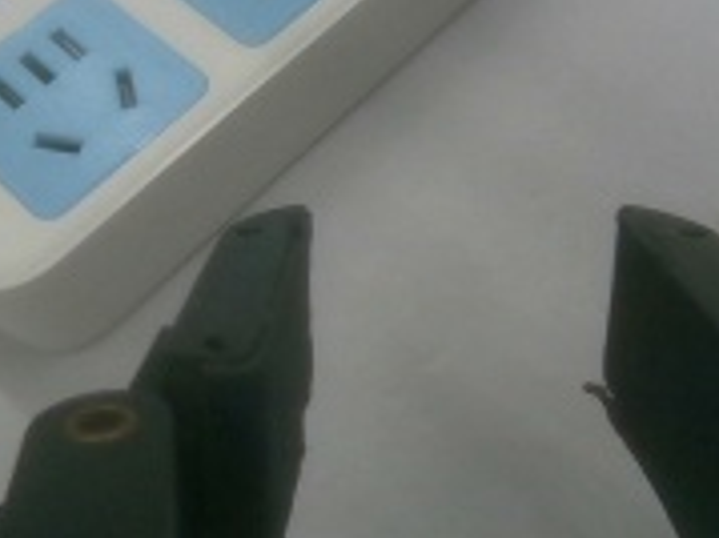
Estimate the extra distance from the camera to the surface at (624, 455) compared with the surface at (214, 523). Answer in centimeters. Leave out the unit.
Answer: 6.5
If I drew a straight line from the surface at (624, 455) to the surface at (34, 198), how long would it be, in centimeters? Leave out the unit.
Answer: 10.0
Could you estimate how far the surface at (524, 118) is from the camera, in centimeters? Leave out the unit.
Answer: 16.6
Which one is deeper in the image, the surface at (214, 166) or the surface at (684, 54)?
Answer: surface at (684, 54)
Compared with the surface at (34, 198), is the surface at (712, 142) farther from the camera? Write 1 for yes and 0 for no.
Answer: 1
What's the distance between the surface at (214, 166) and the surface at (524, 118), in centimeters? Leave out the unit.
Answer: 6.1
